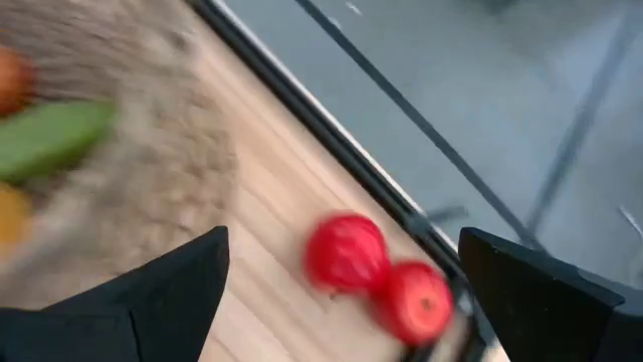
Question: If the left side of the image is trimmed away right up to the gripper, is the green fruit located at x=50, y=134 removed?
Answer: Yes

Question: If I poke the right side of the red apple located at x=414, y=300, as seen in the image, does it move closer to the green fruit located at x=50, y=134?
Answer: Yes

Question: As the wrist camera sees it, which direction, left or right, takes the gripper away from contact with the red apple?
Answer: Left

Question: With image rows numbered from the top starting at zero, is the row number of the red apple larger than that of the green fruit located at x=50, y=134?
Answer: Yes

